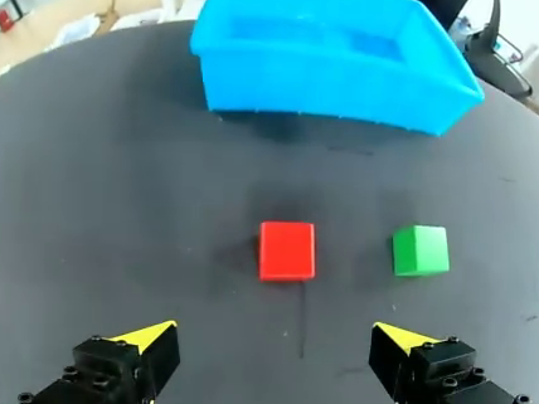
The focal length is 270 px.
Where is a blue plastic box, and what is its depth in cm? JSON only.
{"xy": [326, 92], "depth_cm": 17.7}
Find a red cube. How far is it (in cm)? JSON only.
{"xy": [286, 251], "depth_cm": 14.4}
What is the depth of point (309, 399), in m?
0.148
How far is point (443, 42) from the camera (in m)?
0.174
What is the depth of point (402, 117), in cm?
19.7
